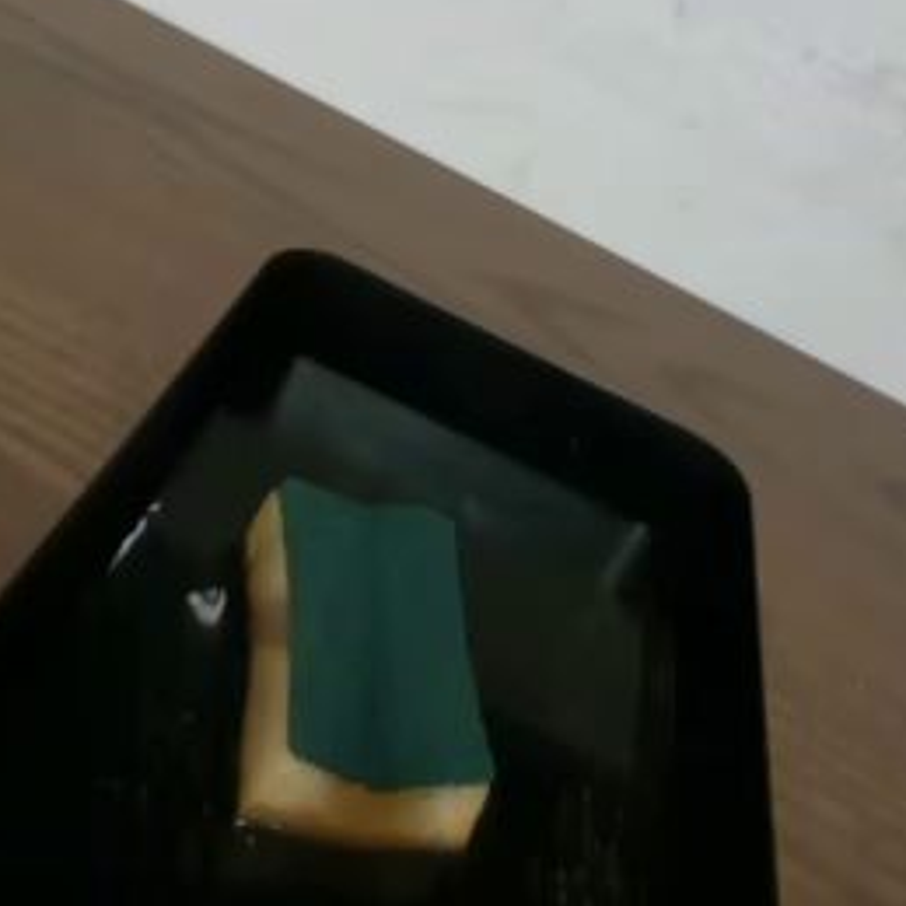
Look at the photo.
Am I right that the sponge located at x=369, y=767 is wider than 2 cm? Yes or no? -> Yes
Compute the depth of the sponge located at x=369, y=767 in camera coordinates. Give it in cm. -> 25
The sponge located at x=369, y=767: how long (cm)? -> 8
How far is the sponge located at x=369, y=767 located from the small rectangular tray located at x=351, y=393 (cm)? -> 18
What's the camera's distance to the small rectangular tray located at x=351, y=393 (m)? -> 0.41
